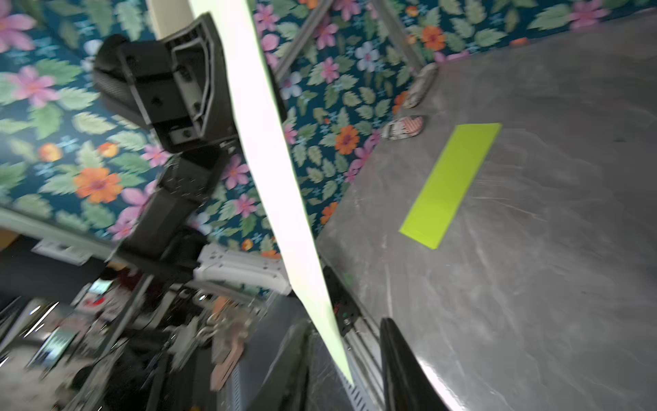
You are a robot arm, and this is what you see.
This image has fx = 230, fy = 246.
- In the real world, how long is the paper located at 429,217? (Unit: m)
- 0.296 m
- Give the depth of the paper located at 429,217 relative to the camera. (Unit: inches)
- 20.5 in
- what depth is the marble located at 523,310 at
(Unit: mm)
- 330 mm
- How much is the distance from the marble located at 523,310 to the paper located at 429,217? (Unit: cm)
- 22.8 cm
